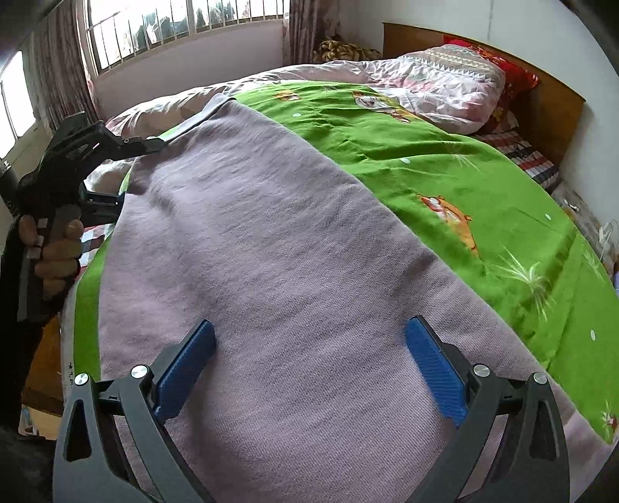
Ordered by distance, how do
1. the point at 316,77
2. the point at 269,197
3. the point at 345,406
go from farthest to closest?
the point at 316,77 > the point at 269,197 > the point at 345,406

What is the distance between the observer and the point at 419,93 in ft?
2.171

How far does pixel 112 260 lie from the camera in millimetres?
135

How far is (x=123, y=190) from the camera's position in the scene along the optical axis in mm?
195

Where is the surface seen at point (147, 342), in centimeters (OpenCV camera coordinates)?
(-9.0, 4.7, 10.4)

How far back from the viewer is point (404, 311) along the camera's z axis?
117mm

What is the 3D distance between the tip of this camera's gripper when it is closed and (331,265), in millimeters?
34

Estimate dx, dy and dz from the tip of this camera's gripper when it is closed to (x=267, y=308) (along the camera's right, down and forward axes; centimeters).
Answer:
(-2.3, -1.1, -1.1)

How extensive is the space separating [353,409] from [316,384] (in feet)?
0.068

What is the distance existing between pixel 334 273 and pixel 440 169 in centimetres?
16.2

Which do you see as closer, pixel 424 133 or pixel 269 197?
pixel 269 197

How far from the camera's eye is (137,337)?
4.12 inches

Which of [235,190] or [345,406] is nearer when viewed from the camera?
[345,406]

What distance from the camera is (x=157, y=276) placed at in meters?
0.135

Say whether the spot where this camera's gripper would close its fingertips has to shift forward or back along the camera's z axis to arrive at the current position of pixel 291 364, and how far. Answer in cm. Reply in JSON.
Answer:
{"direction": "back", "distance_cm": 2.6}

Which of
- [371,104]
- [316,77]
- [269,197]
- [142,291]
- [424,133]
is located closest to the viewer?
[142,291]

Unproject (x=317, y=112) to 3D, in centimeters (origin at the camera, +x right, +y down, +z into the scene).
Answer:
(0.9, -17.3, 24.8)

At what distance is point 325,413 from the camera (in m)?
0.090

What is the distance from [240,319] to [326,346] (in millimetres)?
45

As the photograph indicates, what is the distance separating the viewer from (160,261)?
0.461ft

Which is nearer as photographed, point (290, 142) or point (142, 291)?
point (142, 291)

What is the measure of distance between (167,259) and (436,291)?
16.9cm

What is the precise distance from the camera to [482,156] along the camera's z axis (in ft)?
0.752

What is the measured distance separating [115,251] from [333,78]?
43.54 inches

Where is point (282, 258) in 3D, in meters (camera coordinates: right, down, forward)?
(-0.016, 0.000, 0.137)

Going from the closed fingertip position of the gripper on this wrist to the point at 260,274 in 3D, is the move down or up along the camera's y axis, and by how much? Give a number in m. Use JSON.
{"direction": "up", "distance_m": 0.028}

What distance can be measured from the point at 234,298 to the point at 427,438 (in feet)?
0.393
